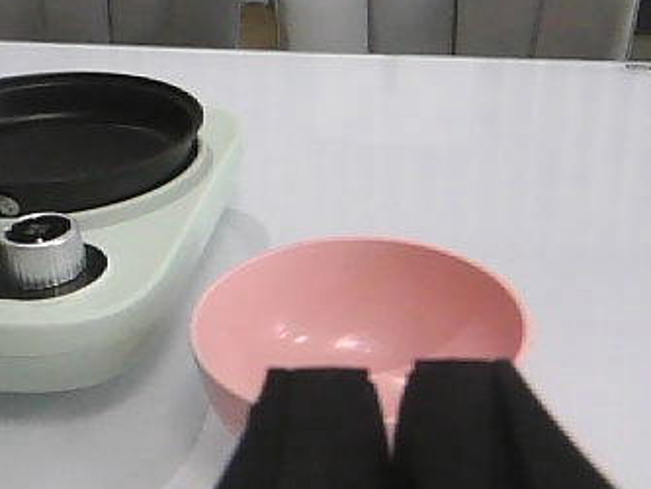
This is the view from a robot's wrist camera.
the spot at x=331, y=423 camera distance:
10.1 centimeters
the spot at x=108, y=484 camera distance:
38.6 centimeters
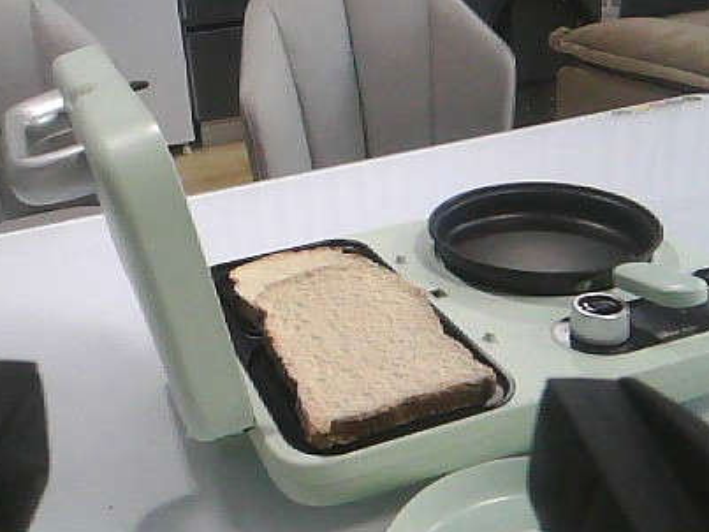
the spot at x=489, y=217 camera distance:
70.2 centimeters
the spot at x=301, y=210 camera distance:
89.5 centimeters
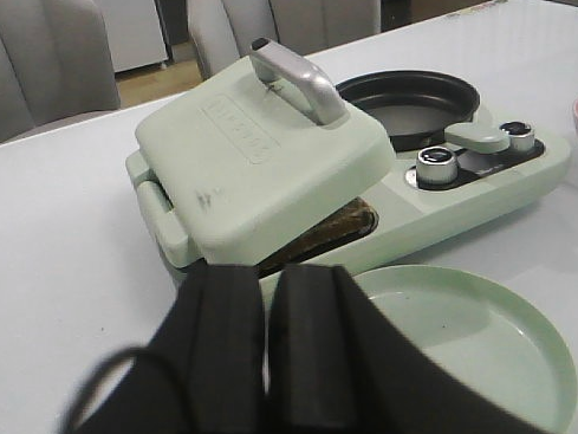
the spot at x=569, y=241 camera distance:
50.5 centimeters
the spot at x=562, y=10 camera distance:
100.6 centimeters
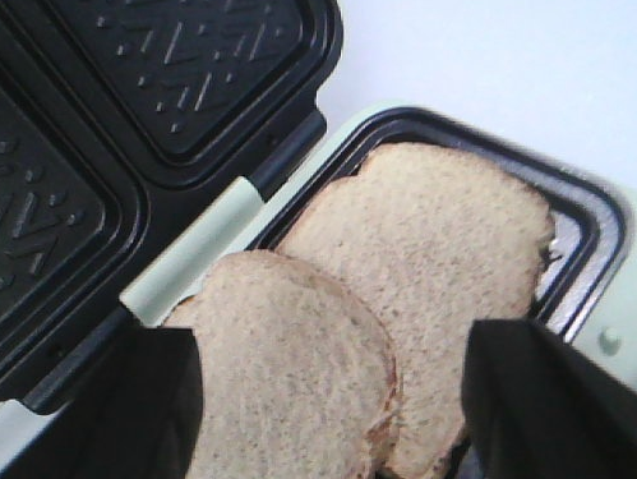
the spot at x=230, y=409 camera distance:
21.9 centimeters
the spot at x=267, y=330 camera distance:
22.7 centimeters
